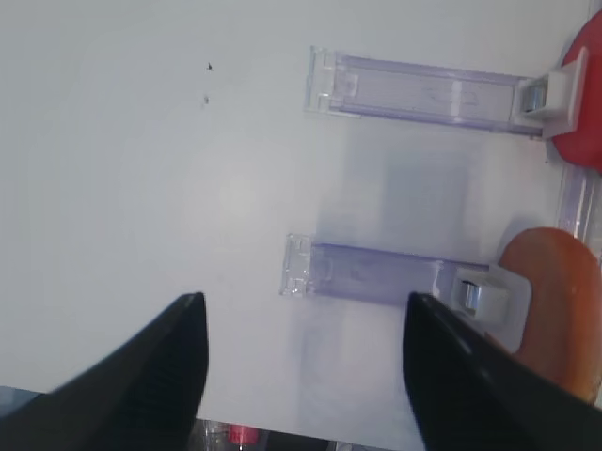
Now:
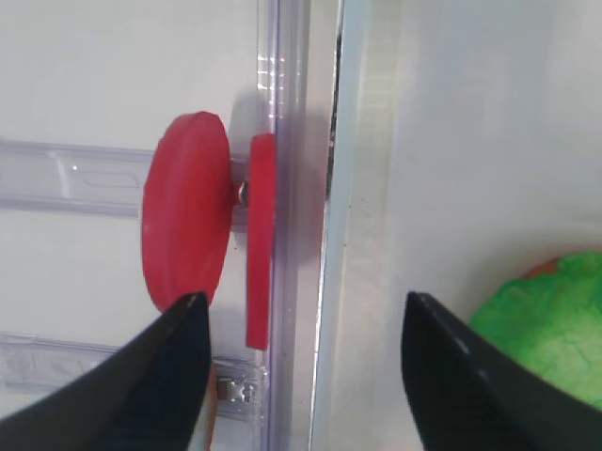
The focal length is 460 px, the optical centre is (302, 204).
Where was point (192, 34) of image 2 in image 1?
out of view
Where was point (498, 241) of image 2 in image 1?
out of view
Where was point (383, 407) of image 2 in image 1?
out of view
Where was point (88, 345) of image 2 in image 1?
[393, 249]
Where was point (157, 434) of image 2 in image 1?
on the gripper
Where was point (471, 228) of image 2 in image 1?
out of view
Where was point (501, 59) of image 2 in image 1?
out of view
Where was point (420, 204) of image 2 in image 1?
out of view
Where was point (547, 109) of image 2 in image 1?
out of view
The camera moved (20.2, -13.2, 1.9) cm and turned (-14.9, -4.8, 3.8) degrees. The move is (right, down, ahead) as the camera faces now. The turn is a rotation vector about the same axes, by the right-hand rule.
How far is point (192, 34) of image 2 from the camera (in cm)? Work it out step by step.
Match in image 1: out of view, so can't triangulate
Depth by eye ≈ 20.3 cm
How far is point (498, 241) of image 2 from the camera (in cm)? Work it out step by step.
Match in image 1: out of view, so can't triangulate
Depth by eye ≈ 21.5 cm
